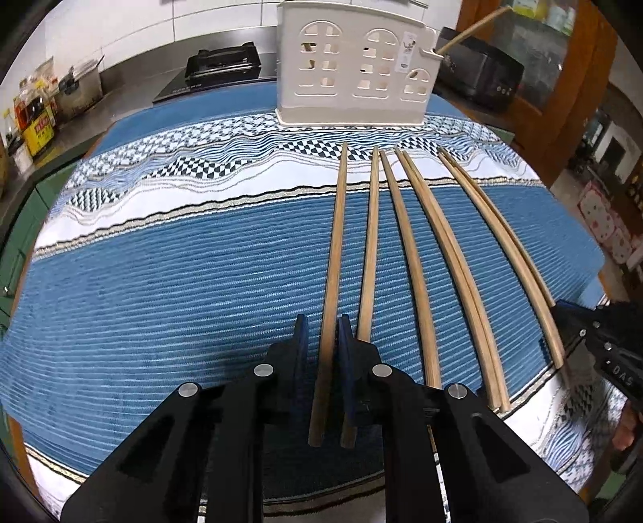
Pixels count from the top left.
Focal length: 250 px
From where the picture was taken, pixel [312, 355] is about 11.7cm away.
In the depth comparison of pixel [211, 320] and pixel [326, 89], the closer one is pixel [211, 320].
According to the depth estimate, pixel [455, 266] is 14.8cm from the camera.
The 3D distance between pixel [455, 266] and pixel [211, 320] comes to 15.2cm.
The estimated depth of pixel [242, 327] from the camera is 12.0cm.
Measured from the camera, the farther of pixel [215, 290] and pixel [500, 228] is pixel [500, 228].
